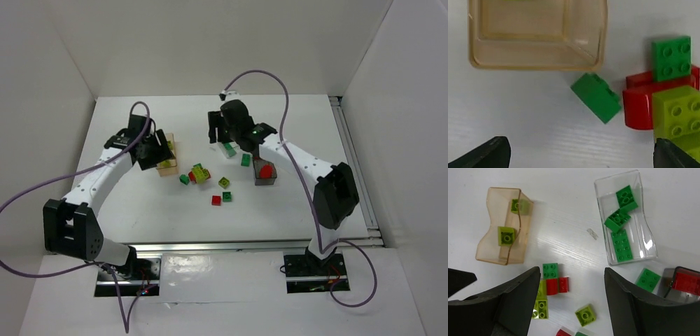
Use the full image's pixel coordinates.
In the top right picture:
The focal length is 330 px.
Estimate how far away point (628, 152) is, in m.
0.321
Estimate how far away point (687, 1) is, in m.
0.283
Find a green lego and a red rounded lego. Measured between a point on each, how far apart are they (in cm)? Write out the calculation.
Green lego: pixel (671, 58), depth ≈ 26.6 cm
Red rounded lego: pixel (641, 98), depth ≈ 25.3 cm
Difference across the image ≈ 4.2 cm
Depth difference = 26.6 - 25.3 = 1.3 cm
Total distance = sqrt(difference across the image^2 + depth difference^2) = sqrt(4.2^2 + 1.3^2) = 4.4 cm
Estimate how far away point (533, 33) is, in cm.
25.2
